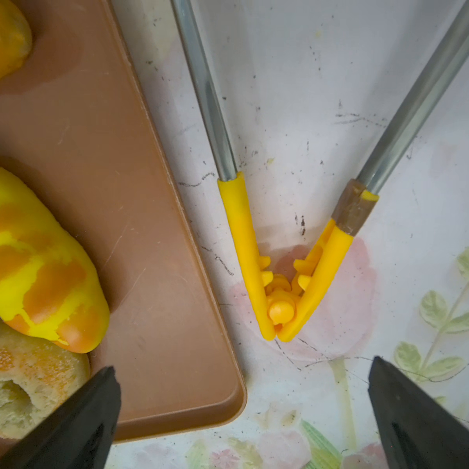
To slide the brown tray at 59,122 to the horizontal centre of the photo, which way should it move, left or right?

right

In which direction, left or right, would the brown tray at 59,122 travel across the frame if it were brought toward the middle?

right

